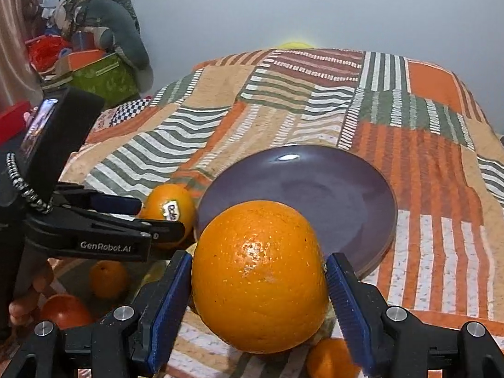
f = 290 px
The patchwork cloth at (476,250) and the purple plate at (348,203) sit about 14 cm from each other.
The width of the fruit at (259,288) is 5 cm.
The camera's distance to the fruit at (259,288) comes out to 9 cm.
